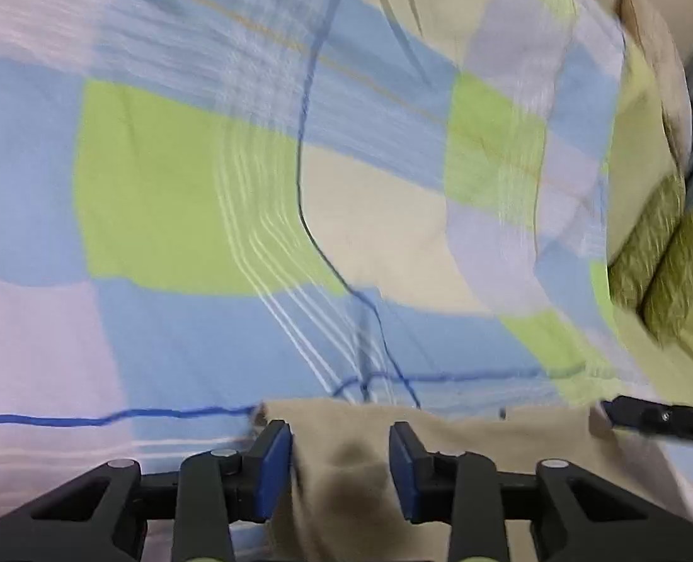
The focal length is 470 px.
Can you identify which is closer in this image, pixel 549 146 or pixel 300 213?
pixel 300 213

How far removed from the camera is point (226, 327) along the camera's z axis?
217 millimetres

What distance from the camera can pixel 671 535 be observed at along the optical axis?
0.180 ft

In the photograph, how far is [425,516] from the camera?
9.6cm

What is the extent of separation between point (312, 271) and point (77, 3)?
0.236m

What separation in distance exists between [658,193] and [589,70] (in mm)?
561

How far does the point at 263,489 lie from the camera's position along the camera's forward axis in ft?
0.310

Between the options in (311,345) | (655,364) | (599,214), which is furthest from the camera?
(655,364)

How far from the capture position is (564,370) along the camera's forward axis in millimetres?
370

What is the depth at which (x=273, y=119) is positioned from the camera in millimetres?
335

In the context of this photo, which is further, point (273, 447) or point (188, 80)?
point (188, 80)

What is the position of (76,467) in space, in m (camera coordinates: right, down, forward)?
(-0.085, 0.057, 0.121)

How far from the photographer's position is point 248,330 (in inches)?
8.78

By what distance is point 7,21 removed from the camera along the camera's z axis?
0.603ft

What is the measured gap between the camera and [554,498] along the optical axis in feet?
0.240

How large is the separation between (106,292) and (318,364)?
0.345 feet

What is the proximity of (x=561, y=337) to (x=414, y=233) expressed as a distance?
173 millimetres

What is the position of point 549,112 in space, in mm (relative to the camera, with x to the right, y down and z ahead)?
(265, -228, 553)

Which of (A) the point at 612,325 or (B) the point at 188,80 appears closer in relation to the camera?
(B) the point at 188,80

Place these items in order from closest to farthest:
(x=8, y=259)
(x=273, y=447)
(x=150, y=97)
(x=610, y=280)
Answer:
(x=273, y=447), (x=8, y=259), (x=150, y=97), (x=610, y=280)

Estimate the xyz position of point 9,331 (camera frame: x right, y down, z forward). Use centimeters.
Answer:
(-12.7, 1.6, 14.3)

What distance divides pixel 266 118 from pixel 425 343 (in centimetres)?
19.8

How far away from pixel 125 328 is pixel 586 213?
64.3 centimetres
